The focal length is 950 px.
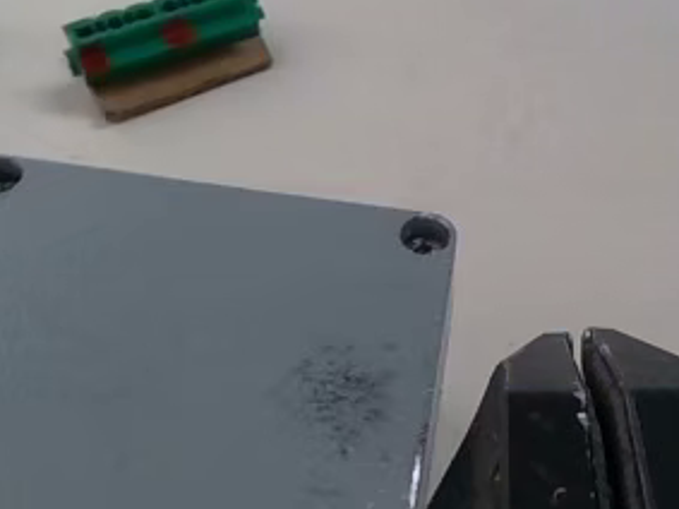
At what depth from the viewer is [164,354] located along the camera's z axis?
13.8 cm

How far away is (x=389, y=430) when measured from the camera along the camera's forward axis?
0.13 m

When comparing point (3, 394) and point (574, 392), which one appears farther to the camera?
point (3, 394)

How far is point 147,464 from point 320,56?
0.520 feet

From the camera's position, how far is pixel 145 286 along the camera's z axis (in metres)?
0.14

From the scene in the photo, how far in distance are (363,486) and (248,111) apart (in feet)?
0.48

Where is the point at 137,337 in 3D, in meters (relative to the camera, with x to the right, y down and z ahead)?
(-0.028, 0.012, 0.139)

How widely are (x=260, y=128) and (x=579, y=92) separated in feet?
0.28

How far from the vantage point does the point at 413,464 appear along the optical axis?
126 millimetres

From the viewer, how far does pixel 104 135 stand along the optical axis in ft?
0.81

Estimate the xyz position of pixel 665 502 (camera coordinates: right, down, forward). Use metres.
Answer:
(0.023, 0.017, 0.064)

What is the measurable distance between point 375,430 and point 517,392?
57 mm

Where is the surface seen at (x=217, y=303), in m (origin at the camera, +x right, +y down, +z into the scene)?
(-0.017, 0.007, 0.142)

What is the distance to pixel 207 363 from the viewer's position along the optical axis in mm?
136

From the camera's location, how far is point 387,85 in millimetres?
256

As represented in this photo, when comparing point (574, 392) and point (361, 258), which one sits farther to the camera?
point (361, 258)

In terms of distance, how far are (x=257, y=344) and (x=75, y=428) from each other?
26 mm

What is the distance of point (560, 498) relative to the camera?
0.06 m

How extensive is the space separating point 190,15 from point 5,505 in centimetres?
15.0

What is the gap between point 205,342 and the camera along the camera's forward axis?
138 millimetres
